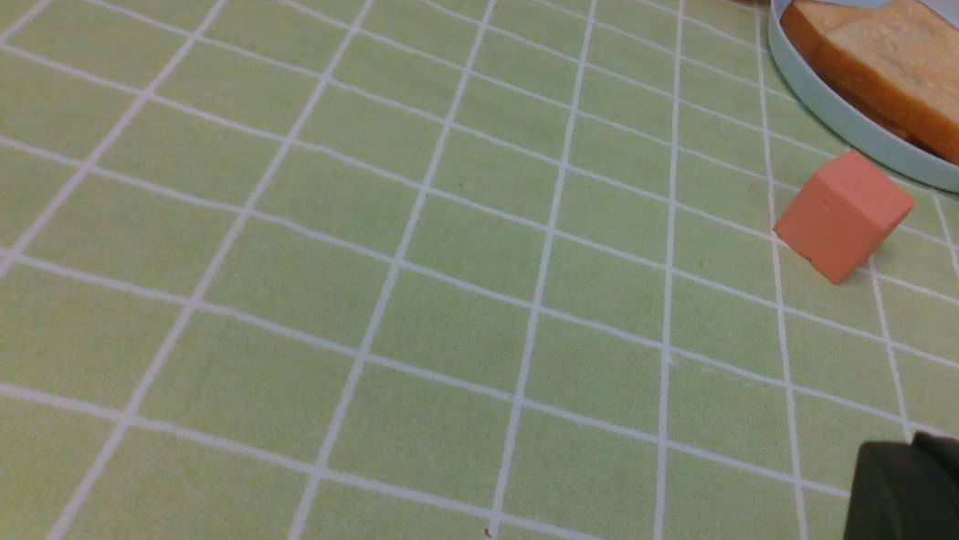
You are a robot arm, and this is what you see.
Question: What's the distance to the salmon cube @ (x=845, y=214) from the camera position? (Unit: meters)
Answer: That's 0.335 m.

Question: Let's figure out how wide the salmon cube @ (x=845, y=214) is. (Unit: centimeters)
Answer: Around 4.7 cm, I'd say.

